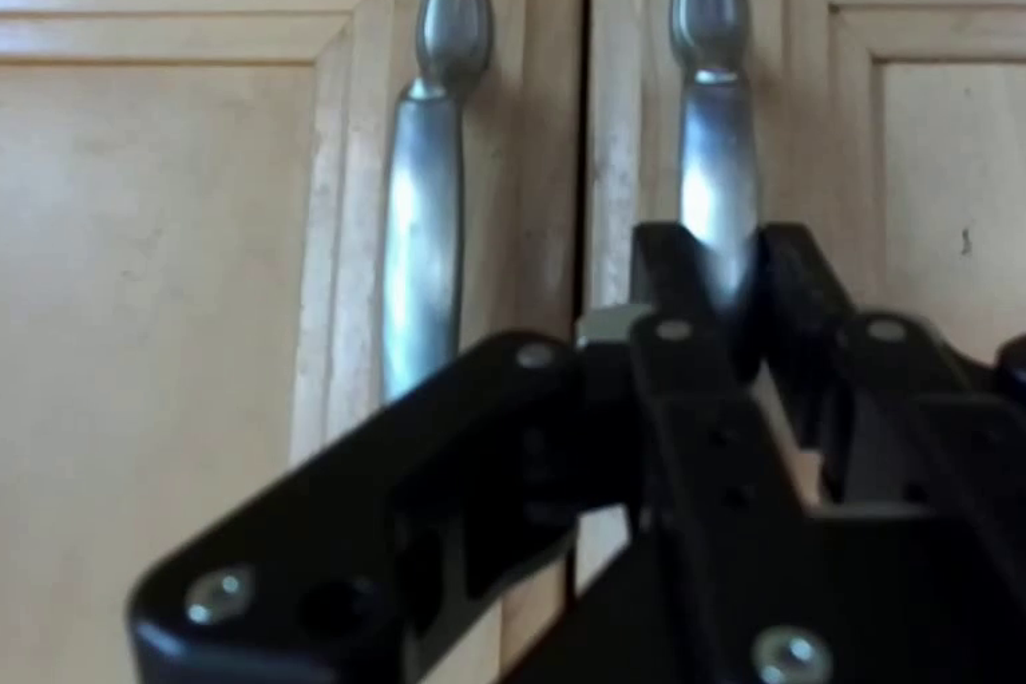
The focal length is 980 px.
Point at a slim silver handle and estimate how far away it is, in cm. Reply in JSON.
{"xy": [452, 35], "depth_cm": 19.2}
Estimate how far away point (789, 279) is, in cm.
15.4
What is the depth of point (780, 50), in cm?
19.3
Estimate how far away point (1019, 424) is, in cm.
10.1
